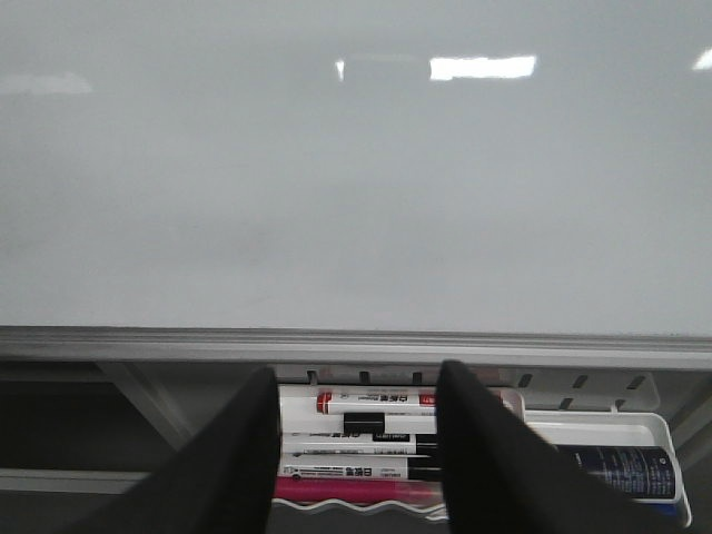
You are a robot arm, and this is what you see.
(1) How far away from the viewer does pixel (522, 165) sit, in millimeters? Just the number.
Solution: 249
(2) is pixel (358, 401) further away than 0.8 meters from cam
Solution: Nope
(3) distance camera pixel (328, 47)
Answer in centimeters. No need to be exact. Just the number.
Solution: 23
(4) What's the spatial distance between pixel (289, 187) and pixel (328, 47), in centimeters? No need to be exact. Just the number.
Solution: 7
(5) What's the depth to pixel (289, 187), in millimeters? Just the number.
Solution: 260
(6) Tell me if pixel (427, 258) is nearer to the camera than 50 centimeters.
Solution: Yep
